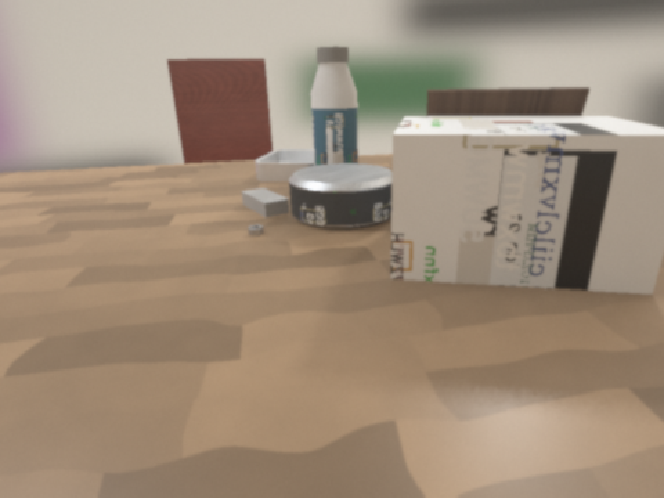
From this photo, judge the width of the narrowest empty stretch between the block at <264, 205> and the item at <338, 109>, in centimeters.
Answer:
6
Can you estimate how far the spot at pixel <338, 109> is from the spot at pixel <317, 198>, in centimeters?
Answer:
13
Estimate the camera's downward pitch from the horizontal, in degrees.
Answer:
22
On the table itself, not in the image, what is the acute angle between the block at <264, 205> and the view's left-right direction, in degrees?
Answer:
58
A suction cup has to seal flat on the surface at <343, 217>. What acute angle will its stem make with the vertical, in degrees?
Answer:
90
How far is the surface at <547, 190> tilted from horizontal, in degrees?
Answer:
90
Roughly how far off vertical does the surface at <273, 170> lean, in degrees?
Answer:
2
